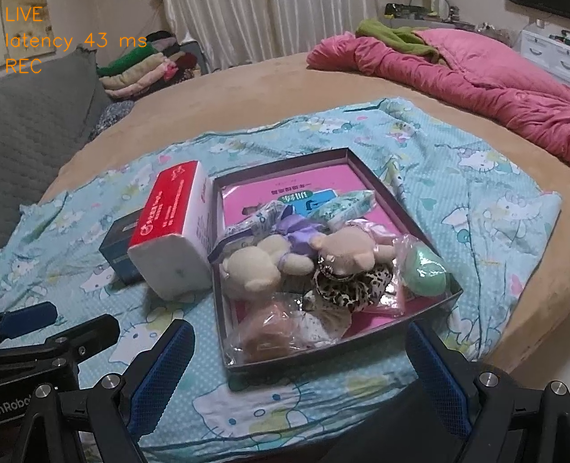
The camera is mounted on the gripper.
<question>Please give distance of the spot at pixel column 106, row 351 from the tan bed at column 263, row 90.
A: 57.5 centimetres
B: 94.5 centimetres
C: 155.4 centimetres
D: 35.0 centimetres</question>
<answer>B: 94.5 centimetres</answer>
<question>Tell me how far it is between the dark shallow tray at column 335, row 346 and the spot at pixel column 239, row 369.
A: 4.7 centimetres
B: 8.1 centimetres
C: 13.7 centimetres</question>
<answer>B: 8.1 centimetres</answer>
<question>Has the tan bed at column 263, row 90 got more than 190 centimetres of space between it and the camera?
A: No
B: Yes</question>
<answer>A: No</answer>
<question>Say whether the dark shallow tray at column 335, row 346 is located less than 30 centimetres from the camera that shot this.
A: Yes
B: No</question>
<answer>A: Yes</answer>
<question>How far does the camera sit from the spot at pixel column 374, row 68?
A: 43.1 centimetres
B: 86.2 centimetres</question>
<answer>B: 86.2 centimetres</answer>
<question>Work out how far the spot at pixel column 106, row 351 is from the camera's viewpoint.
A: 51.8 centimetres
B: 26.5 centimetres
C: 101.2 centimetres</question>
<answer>B: 26.5 centimetres</answer>
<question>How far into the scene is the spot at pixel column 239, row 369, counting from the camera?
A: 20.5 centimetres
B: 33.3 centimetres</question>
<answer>A: 20.5 centimetres</answer>
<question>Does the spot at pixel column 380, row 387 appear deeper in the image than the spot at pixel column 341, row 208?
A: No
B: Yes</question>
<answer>A: No</answer>
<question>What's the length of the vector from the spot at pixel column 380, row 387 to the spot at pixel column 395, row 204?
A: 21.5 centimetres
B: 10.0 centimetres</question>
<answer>A: 21.5 centimetres</answer>
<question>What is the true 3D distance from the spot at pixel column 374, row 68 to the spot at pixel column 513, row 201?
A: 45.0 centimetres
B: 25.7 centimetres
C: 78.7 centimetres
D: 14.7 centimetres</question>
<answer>C: 78.7 centimetres</answer>
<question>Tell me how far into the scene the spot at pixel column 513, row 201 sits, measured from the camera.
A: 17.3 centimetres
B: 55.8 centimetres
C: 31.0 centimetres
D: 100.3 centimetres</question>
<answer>C: 31.0 centimetres</answer>
